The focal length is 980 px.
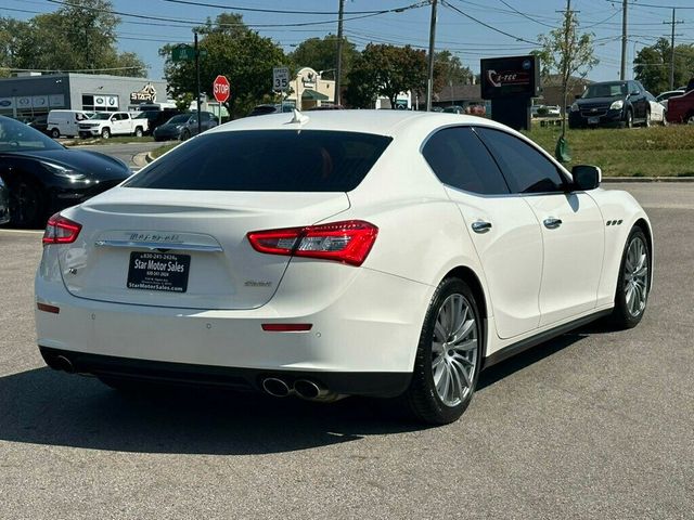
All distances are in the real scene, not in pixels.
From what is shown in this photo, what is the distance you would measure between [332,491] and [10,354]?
3.25m

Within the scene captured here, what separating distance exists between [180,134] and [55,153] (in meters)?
32.3

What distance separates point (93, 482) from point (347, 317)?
1.29 meters

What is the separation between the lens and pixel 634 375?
5949mm

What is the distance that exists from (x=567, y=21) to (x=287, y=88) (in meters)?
16.2

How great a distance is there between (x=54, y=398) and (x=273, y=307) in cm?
188

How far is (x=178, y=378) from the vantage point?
14.7 ft

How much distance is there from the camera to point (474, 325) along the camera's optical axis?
5.11 metres

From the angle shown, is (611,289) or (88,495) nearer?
(88,495)

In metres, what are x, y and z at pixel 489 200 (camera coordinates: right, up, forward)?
(0.79, 0.33, 5.42)

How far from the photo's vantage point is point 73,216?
4.83m

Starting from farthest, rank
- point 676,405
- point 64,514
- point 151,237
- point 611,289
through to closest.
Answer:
point 611,289 > point 676,405 > point 151,237 > point 64,514

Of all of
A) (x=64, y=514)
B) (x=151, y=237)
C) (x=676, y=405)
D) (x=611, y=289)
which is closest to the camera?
(x=64, y=514)

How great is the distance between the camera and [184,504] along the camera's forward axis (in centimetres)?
391

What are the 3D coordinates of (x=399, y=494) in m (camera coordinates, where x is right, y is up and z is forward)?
(0.21, -0.96, 4.01)

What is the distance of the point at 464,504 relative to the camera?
3.92 metres

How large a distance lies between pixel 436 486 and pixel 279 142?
205 cm

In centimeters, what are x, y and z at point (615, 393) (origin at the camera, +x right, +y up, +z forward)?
(152, -76, 555)

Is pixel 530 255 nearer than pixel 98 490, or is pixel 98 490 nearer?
pixel 98 490

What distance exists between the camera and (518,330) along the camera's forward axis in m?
5.59

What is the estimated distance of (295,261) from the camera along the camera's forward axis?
4.29 metres

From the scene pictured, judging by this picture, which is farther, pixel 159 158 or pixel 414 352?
pixel 159 158

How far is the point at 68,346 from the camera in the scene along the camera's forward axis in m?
4.69
